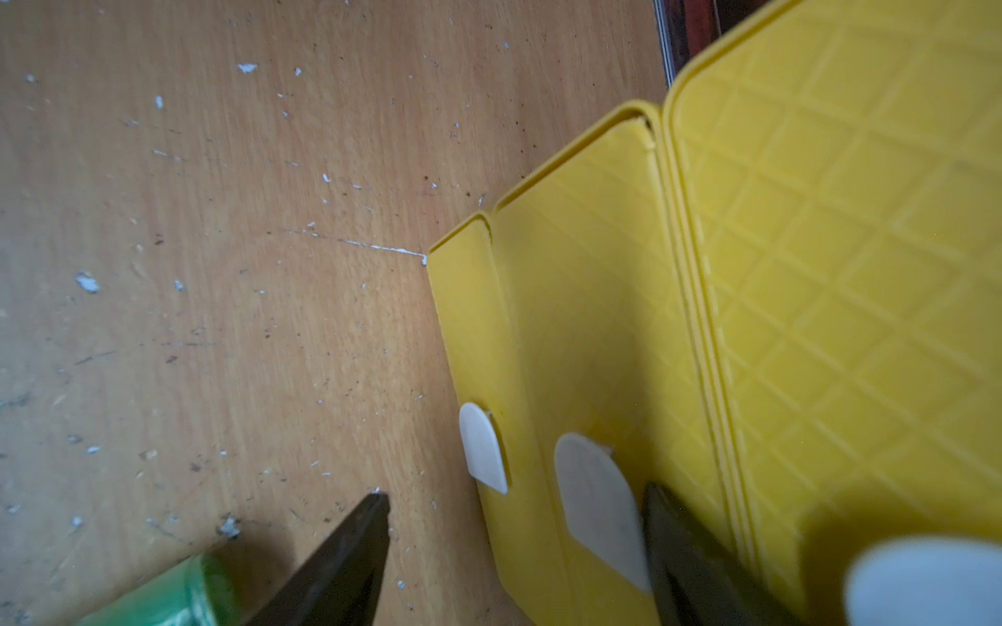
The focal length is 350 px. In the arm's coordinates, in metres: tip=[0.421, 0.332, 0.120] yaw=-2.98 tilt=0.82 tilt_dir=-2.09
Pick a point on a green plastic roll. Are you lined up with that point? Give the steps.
Green plastic roll: pixel (189, 596)
Where the gripper would land if lowered vertically: (393, 438)
Error right in the picture ≈ -0.074 m
Error up in the picture ≈ -0.036 m
Picture right, in the arm's axes = (cos(yaw), sin(yaw)) = (cos(-2.98), sin(-2.98)) = (-0.987, -0.161)
Picture up, in the arm's axes = (-sin(yaw), cos(yaw)) = (0.161, -0.987)
Move = error right · picture right + error up · picture up = -0.074 · (-0.987, -0.161) + (-0.036) · (0.161, -0.987) = (0.067, 0.047) m
Goal = tip + move = (0.421, 0.332) + (0.067, 0.047) = (0.488, 0.379) m
Distance to move = √(0.067² + 0.047²) = 0.082 m
Lined up (within 0.02 m)? 0.082 ≥ 0.02, so no
